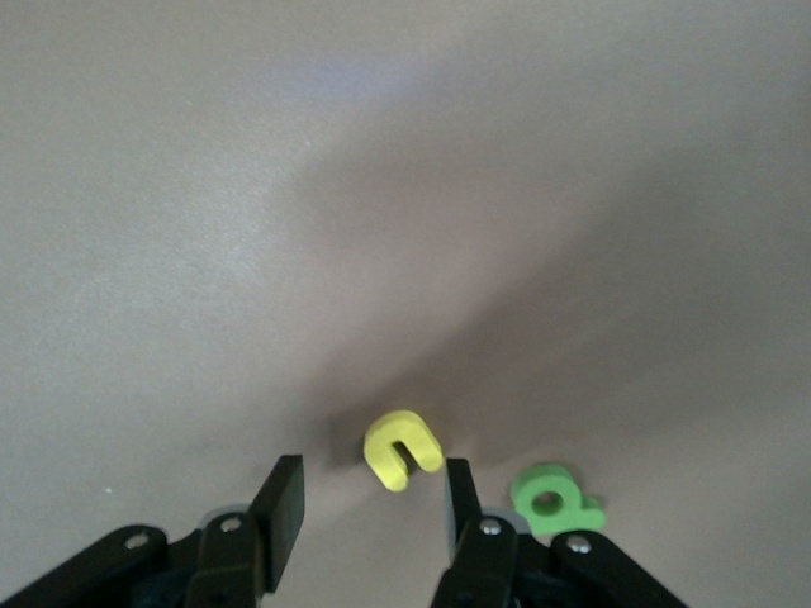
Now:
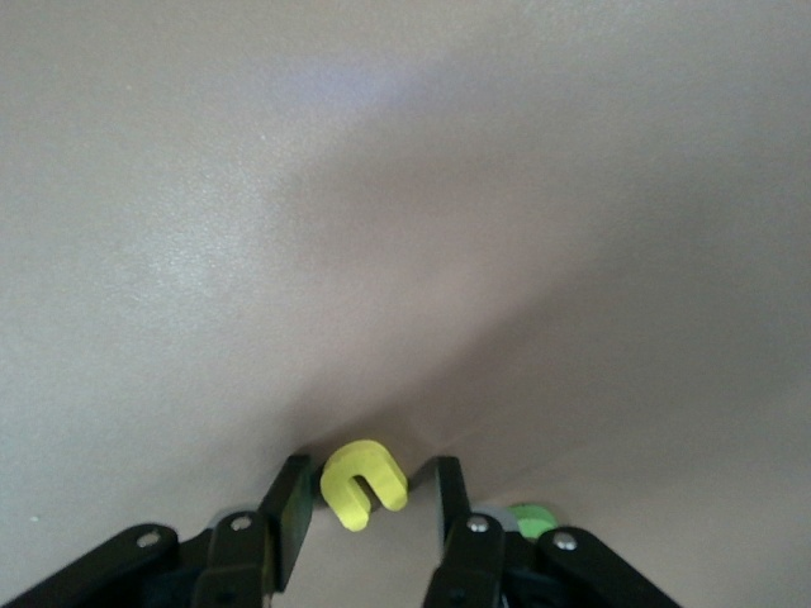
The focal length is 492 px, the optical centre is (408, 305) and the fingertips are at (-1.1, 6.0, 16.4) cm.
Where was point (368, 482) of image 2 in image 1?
[406, 447]
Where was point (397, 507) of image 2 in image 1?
[433, 469]
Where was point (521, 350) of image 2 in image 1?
[531, 321]
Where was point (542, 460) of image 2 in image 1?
[559, 422]
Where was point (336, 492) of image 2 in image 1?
[378, 457]
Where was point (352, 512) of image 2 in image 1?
[393, 475]
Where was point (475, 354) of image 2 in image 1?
[490, 325]
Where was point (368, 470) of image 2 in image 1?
[406, 437]
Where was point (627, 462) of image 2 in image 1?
[636, 421]
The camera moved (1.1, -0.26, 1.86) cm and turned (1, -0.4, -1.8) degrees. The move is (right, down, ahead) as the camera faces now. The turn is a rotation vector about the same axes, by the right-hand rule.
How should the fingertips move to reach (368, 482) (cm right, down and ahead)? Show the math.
In image 1: (406, 447)
Lens distortion: small
Corrected for the turn = (406, 447) rotated by (-1, 0.4, 1.8) degrees = (405, 456)
Shift in x = 405 - 368 = 37 px
Pixels from centre = 405 - 408 = -3 px
Depth = (focal length * move right - pixels from centre * move ahead) / shift = (492 * 1.1 - (-3) * 1.86) / 37 = (541.2 - (-5.58)) / 37 = 546.78 / 37 = 14.8 cm
Right of the camera = (x - centre x) * depth / focal length = (368 - 408) * 14.8 / 492 = -1.2 cm
Down from the camera = (y - centre y) * depth / focal length = (482 - 305) * 14.8 / 492 = 5.3 cm
Offset = (right, down, depth) - fingertips = (-1.2, 5.3, 14.8) - (-1.1, 6.0, 16.4) = (-0.1, -0.7, -1.6) cm
Between the fingers? yes
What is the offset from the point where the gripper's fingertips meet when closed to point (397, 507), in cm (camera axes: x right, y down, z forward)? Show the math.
In image 1: (433, 469)
Lens distortion: small
Corrected for the turn = (433, 469) rotated by (-1, 0.4, 1.8) degrees = (431, 479)
Shift in x = 431 - 397 = 34 px
Pixels from centre = 431 - 408 = 23 px
Depth = (focal length * move right - pixels from centre * move ahead) / shift = (492 * 1.1 - 23 * 1.86) / 34 = (541.2 - 42.78) / 34 = 498.42 / 34 = 14.7 cm
Right of the camera = (x - centre x) * depth / focal length = (397 - 408) * 14.7 / 492 = -0.3 cm
Down from the camera = (y - centre y) * depth / focal length = (507 - 305) * 14.7 / 492 = 6.0 cm
Offset = (right, down, depth) - fingertips = (-0.3, 6.0, 14.7) - (-1.1, 6.0, 16.4) = (0.8, 0.0, -1.7) cm
Between the fingers? yes
